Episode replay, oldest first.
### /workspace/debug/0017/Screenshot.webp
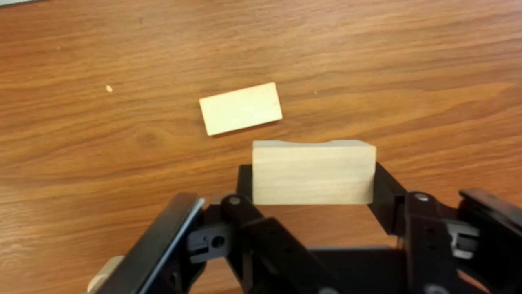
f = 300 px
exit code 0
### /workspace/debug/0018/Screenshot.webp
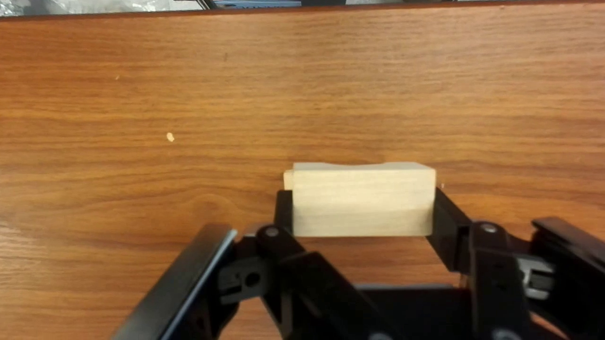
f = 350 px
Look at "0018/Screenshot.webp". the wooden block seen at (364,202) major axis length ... 6.2 cm
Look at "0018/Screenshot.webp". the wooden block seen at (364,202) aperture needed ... 3.2 cm
